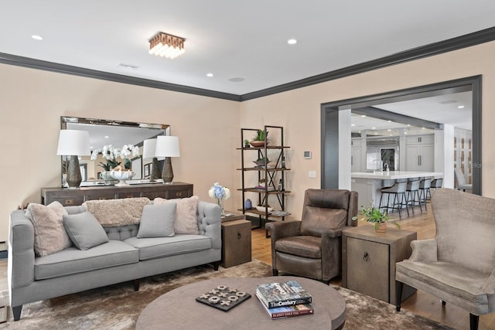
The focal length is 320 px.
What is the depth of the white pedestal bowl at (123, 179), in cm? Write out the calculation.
Edge pixels: (110, 174), (133, 174)
True size ~ 35.4 cm
Apparent size = 133 - 110 = 23 px
Depth = focal length * true size / apparent size = 320 * 35.4 / 23 = 492.5 cm
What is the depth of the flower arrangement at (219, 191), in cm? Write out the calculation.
Edge pixels: (208, 191), (230, 191)
True size ~ 27.6 cm
Apparent size = 230 - 208 = 22 px
Depth = focal length * true size / apparent size = 320 * 27.6 / 22 = 401.5 cm
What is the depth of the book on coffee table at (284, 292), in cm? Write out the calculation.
Edge pixels: (258, 298), (308, 292)
True size ~ 30.2 cm
Apparent size = sqrt((308 - 258)**2 + (298 - 292)**2) = 50 px
Depth = focal length * true size / apparent size = 320 * 30.2 / 50 = 193.3 cm
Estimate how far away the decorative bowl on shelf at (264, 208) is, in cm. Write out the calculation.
Edge pixels: (255, 207), (273, 209)
True size ~ 30.7 cm
Apparent size = sqrt((273 - 255)**2 + (209 - 207)**2) = 18 px
Depth = focal length * true size / apparent size = 320 * 30.7 / 18 = 545.8 cm
